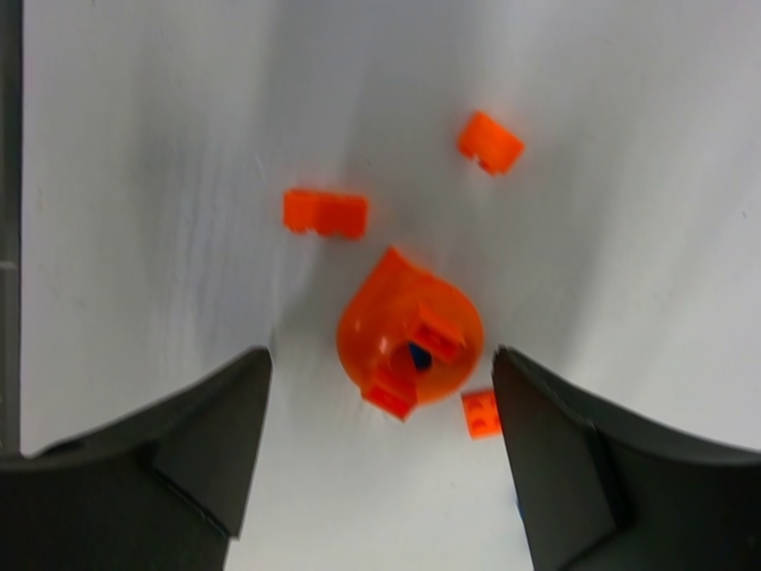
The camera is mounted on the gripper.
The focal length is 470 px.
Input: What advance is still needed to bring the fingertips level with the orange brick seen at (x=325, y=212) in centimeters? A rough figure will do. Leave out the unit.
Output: 2
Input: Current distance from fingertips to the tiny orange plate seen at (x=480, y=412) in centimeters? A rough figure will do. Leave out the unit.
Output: 4
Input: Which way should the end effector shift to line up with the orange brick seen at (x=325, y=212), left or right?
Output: left
